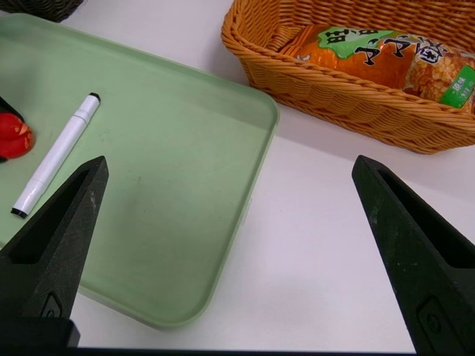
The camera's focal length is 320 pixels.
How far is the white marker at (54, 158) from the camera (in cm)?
33.1
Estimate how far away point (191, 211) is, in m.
0.31
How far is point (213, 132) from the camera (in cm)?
35.3
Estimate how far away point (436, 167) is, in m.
0.34
